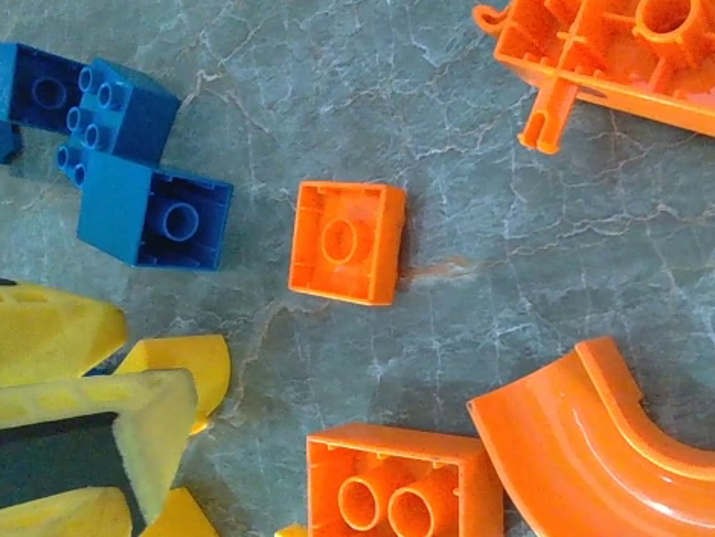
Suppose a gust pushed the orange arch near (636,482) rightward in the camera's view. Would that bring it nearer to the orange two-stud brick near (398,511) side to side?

no

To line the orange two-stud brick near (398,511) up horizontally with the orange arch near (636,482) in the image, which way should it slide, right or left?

right

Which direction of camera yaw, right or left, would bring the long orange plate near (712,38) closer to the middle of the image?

right

